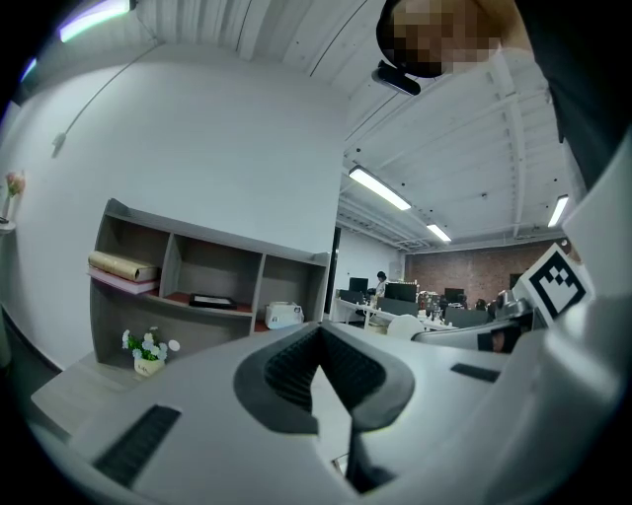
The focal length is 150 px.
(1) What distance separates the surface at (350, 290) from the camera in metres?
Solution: 3.37
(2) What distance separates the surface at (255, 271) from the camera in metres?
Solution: 0.57
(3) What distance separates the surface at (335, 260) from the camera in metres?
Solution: 3.75
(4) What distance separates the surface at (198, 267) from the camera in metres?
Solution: 0.47
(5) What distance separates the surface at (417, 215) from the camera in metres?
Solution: 2.77
